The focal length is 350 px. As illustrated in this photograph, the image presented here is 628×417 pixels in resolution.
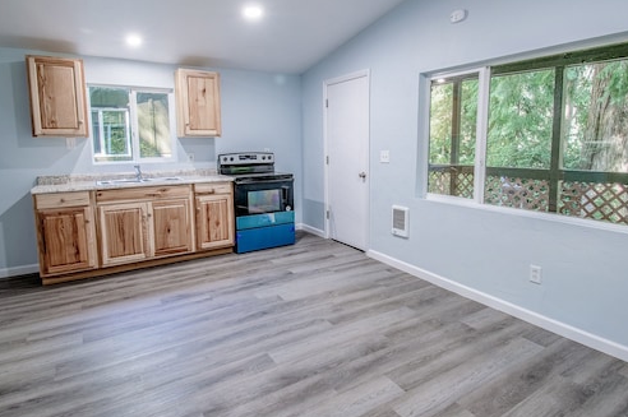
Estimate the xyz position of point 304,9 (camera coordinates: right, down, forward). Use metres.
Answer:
(-0.09, -1.93, 3.29)

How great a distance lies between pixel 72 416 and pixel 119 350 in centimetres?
56

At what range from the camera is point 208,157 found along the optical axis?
4.58m

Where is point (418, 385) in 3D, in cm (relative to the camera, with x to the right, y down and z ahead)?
(57, 95, 199)

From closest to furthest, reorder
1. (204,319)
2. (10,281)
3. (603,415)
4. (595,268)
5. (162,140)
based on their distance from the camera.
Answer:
1. (603,415)
2. (595,268)
3. (204,319)
4. (10,281)
5. (162,140)

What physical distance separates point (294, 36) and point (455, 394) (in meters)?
3.58

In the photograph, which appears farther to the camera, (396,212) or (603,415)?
(396,212)

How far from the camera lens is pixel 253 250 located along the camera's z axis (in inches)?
172

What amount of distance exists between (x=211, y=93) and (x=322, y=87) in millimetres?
1421

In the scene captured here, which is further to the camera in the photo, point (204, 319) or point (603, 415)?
point (204, 319)

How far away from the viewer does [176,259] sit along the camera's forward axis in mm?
4033

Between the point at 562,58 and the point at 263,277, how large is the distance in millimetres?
3048

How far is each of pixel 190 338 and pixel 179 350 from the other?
13cm

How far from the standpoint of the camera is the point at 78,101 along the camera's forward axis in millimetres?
3487

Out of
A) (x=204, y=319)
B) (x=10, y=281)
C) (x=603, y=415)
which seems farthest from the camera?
(x=10, y=281)

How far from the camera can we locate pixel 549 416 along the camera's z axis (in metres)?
1.77

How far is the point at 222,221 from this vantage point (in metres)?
4.19

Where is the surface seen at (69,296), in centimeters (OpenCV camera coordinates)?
(-215, 76, 320)

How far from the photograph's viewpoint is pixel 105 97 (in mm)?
4082

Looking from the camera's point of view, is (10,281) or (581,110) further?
(10,281)

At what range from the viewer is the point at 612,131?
7.44ft

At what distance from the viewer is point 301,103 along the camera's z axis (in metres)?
5.13

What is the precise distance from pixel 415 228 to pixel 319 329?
1.49 meters
